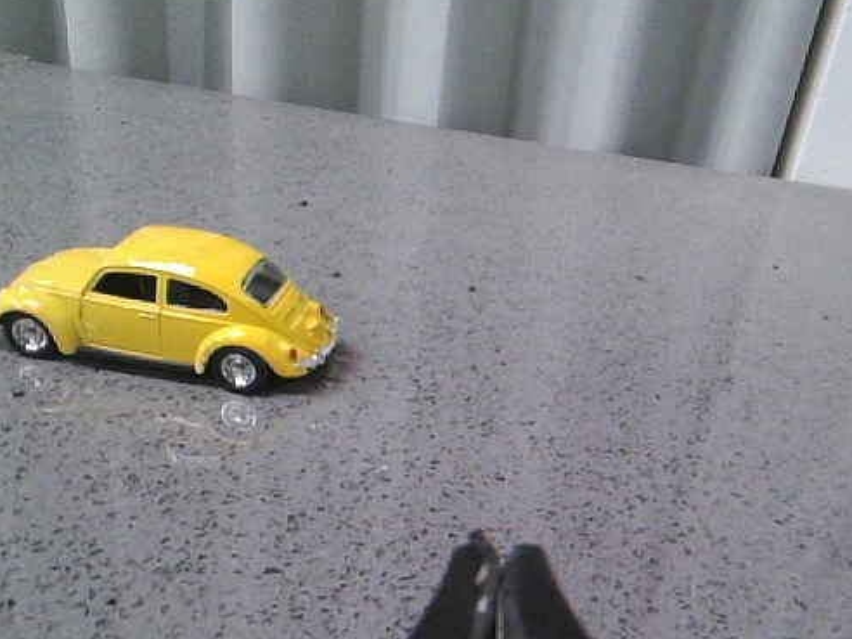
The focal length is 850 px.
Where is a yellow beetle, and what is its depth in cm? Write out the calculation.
Position in the image: (186, 296)
Edge pixels: (157, 359), (179, 227)
Span in the image = √((179 − 157)² + (359 − 227)²) = 134 px
Real span ≈ 4.5 cm
Depth = focal length × real span ÷ span in the image = 850 × 4.5 ÷ 134 = 28.5 cm
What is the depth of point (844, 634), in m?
0.220
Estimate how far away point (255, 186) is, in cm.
45.9
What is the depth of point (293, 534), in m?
0.223
